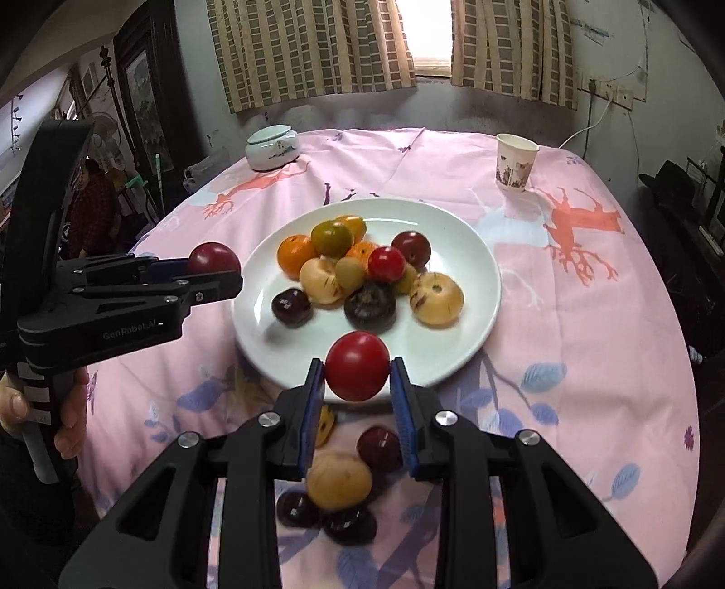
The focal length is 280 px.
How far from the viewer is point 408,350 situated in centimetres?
22.3

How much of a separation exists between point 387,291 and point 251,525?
0.210 m

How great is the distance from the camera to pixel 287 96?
1017 millimetres

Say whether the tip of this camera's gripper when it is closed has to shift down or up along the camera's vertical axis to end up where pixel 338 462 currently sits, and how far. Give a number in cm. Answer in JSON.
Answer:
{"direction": "down", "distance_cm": 6.4}

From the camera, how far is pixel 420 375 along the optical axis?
0.651ft

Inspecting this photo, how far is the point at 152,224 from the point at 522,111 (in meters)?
2.561

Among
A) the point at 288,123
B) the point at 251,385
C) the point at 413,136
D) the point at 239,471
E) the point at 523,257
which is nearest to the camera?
the point at 239,471

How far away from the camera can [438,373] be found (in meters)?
0.176

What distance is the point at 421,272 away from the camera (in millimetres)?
277

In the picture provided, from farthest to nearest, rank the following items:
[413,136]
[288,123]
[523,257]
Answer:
[288,123] → [413,136] → [523,257]

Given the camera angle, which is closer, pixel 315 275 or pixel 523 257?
pixel 315 275

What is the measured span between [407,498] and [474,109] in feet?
3.919

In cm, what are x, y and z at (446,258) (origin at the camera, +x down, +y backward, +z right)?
(-4.0, -28.3, 9.3)

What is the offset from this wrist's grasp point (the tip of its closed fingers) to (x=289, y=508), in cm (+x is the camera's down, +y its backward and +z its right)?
(9.8, -0.5, -4.5)

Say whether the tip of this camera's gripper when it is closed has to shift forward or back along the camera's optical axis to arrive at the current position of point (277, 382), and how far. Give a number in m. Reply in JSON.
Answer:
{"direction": "forward", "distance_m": 0.058}

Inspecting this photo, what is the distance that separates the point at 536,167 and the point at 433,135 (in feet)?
0.866

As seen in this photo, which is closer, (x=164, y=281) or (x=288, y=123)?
(x=164, y=281)

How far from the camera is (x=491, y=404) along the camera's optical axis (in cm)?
18.5

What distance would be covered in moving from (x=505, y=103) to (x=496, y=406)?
1113mm

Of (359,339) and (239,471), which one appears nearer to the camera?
(239,471)

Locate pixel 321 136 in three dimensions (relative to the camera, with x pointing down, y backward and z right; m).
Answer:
(-0.451, -0.689, -0.105)

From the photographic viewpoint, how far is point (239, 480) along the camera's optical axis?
49 millimetres

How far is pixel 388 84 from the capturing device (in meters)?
0.817

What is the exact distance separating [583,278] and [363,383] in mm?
287

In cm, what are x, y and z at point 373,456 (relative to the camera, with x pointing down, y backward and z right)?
(10.3, -15.9, 0.9)

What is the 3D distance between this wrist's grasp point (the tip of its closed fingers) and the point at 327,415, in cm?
7.3

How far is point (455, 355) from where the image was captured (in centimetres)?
19.2
